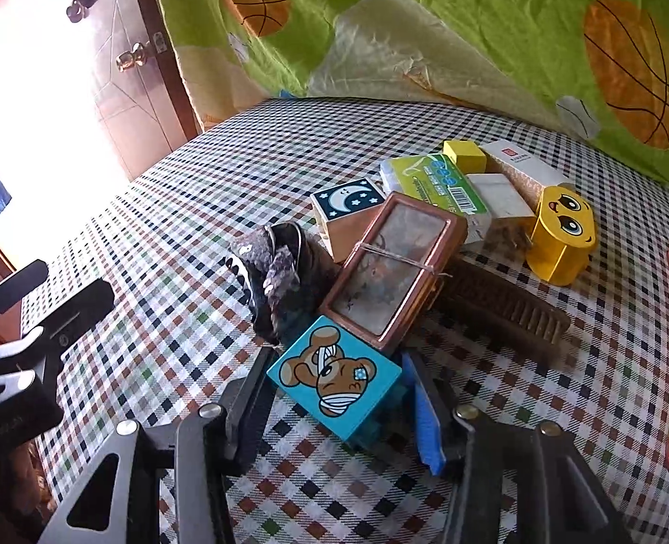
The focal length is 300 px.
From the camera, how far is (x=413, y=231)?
0.418 feet

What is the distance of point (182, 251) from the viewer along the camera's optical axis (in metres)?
0.20

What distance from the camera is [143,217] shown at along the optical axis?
10.19 inches

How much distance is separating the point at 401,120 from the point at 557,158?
0.18 metres

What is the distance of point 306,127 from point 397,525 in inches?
14.56

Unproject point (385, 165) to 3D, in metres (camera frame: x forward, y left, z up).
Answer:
(0.189, -0.034, 0.072)

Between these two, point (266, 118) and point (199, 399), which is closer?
point (199, 399)

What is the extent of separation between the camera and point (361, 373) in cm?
9.4

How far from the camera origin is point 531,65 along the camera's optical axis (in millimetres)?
205

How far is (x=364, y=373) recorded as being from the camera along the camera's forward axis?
0.309 ft

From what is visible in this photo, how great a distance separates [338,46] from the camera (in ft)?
1.04

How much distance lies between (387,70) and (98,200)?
130.3cm

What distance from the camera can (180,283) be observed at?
182 mm

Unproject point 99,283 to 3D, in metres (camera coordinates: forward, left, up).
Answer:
(0.103, 0.107, -0.004)

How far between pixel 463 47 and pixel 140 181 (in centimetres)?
45.0

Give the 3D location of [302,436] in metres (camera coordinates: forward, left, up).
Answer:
(0.109, 0.013, -0.068)

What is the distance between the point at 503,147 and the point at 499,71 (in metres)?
0.15

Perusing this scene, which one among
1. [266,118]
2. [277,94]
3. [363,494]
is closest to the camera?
[363,494]

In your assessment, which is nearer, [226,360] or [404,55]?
[226,360]

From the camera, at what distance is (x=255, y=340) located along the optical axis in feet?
0.47

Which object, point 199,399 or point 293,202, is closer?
point 199,399

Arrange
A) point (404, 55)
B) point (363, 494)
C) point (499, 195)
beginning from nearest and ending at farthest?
point (363, 494), point (499, 195), point (404, 55)

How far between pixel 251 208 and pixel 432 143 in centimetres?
18.1
